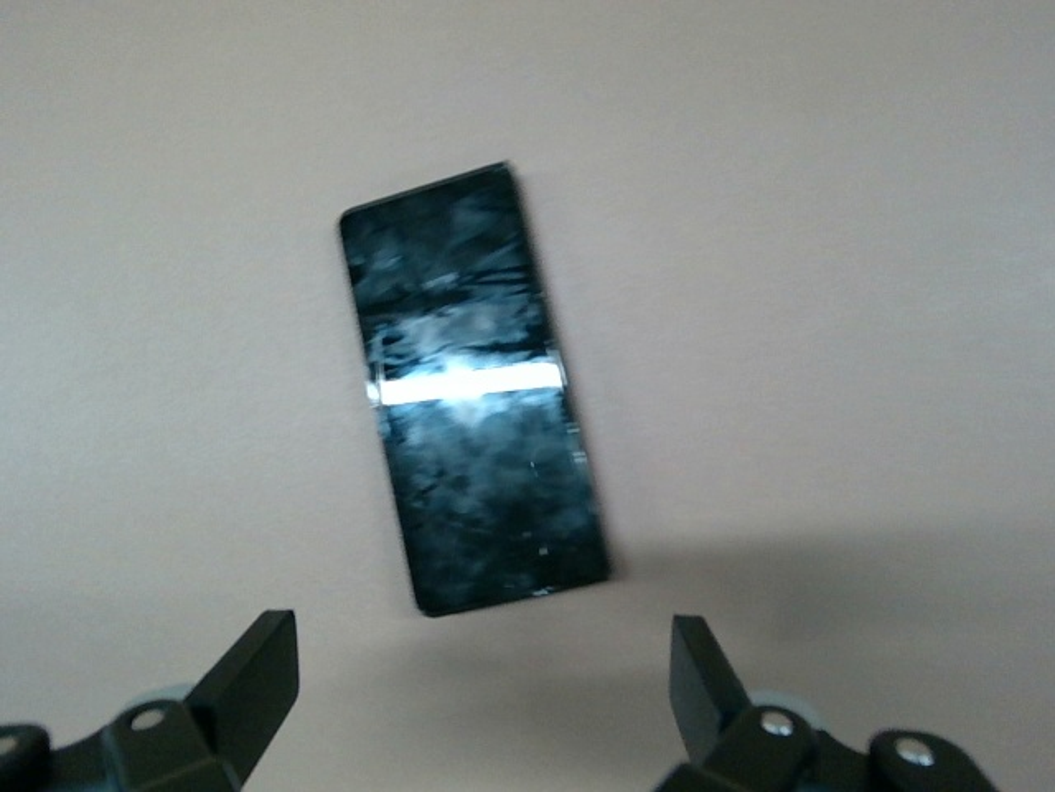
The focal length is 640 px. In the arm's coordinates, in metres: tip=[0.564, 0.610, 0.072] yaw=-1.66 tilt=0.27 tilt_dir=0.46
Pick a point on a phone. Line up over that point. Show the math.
Phone: at (467, 386)
Where the gripper would land: (525, 585)
Offset right in the picture ≈ -0.020 m
Offset up in the picture ≈ 0.071 m
Picture right, in the arm's axes = (cos(yaw), sin(yaw)) = (cos(-1.66), sin(-1.66)) = (-0.089, -0.996)
Picture up, in the arm's axes = (-sin(yaw), cos(yaw)) = (0.996, -0.089)
Move = offset right × picture right + offset up × picture up = -0.020 × (-0.089, -0.996) + 0.071 × (0.996, -0.089) = (0.072, 0.014) m
Goal = tip + move = (0.564, 0.610) + (0.072, 0.014) = (0.636, 0.624) m
Distance to move = √(0.072² + 0.014²) = 0.073 m
Lined up to begin with (within 0.02 m)? 0.073 ≥ 0.02, so no
